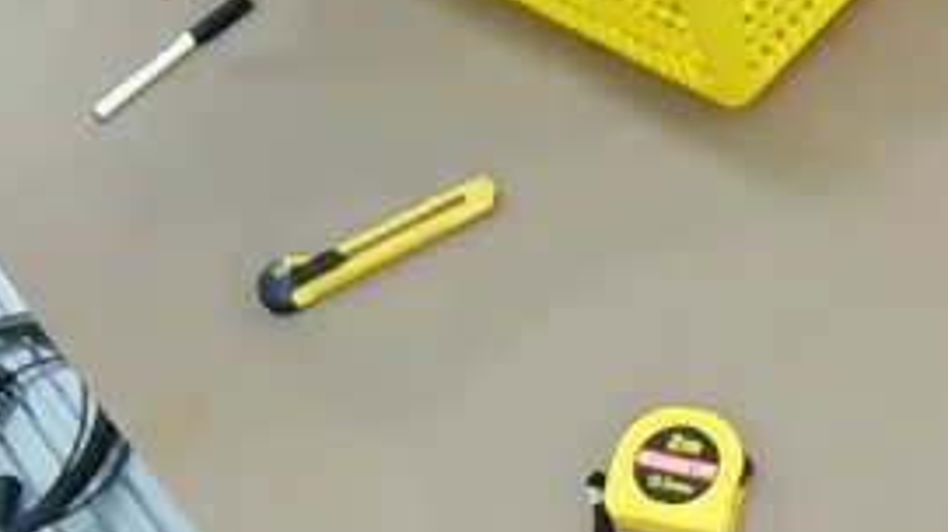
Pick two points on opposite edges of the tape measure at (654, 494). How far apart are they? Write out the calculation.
Actual size ≈ 7.3 cm
Edge pixels: (597, 520), (748, 453)
Size in pixels = √((748 - 597)² + (520 - 453)²) = 165 px
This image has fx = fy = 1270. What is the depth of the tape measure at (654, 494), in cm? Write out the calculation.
Distance from the camera = focal length × actual size / size in pixels = 1270 × 7.3 / 165 = 56.2 cm
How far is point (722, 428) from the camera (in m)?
0.552
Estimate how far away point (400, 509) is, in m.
0.601
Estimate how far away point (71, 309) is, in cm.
74.9
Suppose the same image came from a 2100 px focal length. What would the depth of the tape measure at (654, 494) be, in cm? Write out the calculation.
Distance from the camera = focal length × actual size / size in pixels = 2100 × 7.3 / 165 = 92.9 cm
